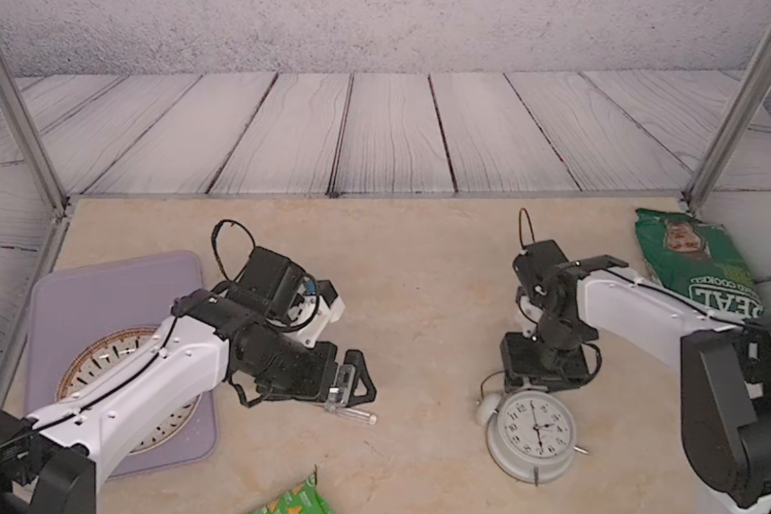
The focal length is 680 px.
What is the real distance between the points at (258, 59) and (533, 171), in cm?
53.3
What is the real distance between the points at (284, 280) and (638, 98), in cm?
73.8
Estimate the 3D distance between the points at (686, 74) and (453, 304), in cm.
52.1
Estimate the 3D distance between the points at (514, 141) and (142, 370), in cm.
83.9
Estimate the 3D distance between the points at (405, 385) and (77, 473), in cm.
60.9
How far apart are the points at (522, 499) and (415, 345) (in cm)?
26.7
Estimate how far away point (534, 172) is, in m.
1.23
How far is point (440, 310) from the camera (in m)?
1.09
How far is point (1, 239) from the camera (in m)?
1.08
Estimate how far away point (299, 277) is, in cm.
73.1
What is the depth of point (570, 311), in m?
0.73
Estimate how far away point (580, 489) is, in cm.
89.3
